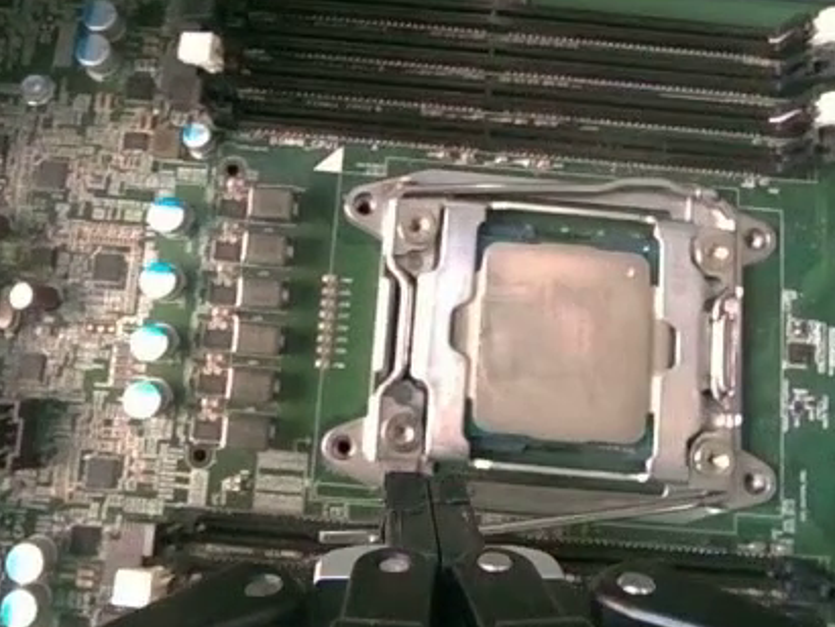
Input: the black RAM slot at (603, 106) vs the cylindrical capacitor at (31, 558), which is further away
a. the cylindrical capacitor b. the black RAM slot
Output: b.
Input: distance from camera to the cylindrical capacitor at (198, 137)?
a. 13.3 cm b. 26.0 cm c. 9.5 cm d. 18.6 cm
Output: d.
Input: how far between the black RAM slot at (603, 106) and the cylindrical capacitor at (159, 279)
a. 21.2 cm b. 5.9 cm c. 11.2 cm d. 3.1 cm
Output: c.
